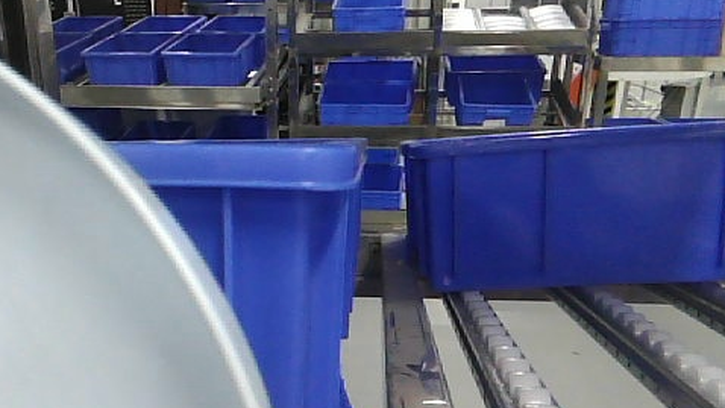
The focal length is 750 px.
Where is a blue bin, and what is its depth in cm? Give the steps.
Location: (654, 204)
Edge pixels: (582, 130), (589, 283)
Span in the image = √((589 − 582)² + (283 − 130)²) = 153 px
True span ≈ 16.7 cm
Depth = focal length × true span ÷ span in the image = 750 × 16.7 ÷ 153 = 81.9 cm
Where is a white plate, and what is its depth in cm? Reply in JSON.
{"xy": [21, 351], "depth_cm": 13.6}
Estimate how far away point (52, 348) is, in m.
0.134
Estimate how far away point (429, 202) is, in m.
0.831
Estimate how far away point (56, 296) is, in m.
0.130
